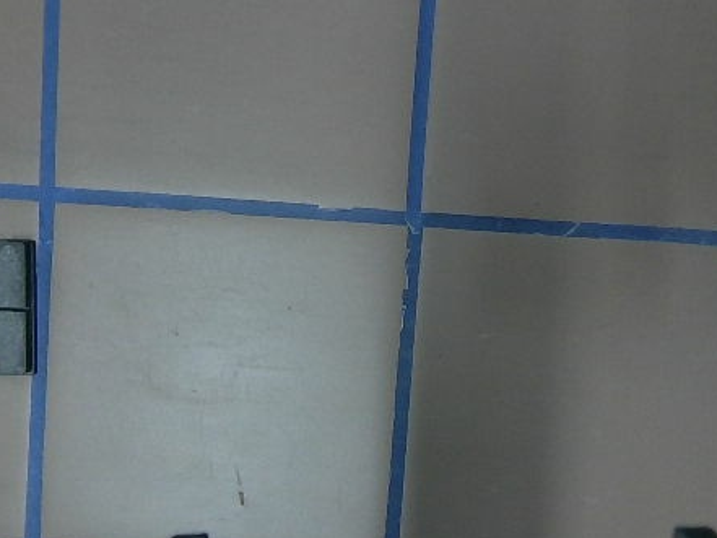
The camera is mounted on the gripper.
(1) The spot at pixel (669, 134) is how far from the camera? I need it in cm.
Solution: 48.5
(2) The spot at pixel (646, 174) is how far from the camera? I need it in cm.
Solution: 48.7
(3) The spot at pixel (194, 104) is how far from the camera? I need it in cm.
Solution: 48.9
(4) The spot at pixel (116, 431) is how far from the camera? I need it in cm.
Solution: 50.3
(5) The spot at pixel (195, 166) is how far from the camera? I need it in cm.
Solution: 49.2
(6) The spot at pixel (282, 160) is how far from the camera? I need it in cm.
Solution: 49.0
